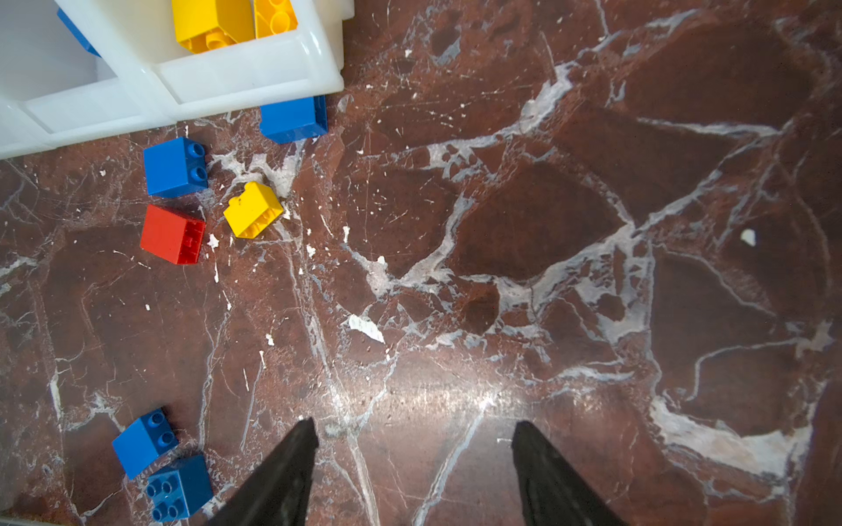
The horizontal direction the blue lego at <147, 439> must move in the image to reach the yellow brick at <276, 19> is right.
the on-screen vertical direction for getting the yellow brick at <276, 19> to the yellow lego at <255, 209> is down
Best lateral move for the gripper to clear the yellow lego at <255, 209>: right.
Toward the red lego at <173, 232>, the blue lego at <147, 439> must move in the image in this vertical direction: up.
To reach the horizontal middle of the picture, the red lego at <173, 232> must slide right.
